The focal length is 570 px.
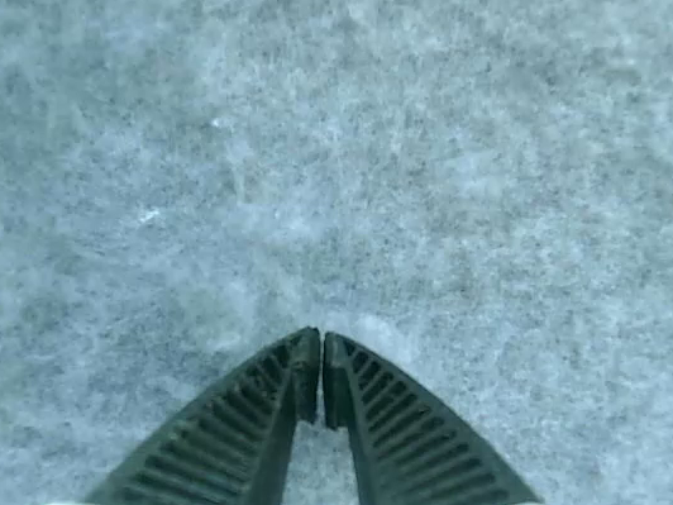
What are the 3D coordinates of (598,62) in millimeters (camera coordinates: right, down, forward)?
(66, -47, 139)

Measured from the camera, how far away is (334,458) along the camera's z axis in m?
0.131

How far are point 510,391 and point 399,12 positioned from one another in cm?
9.8

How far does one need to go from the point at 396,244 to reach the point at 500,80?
4.9cm

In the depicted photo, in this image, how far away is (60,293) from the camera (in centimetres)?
14.1

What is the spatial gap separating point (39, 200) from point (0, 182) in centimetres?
1.1

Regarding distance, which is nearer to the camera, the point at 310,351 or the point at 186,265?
the point at 310,351

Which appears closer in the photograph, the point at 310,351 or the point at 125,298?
the point at 310,351

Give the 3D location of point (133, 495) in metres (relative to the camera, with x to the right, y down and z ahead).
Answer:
(-0.028, 0.033, 0.081)

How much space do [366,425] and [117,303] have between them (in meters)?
0.074

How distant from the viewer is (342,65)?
14.4 centimetres

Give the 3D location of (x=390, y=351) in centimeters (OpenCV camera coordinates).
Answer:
(1.3, 2.3, 13.4)

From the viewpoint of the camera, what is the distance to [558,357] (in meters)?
0.132

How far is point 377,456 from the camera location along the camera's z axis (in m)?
0.090

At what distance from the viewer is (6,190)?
0.475 feet

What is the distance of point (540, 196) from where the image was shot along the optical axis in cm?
13.7

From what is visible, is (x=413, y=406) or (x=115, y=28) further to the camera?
(x=115, y=28)

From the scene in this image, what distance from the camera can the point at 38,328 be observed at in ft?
0.460

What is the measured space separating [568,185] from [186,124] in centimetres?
9.6

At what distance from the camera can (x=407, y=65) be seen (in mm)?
143

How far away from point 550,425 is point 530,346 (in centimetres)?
1.8
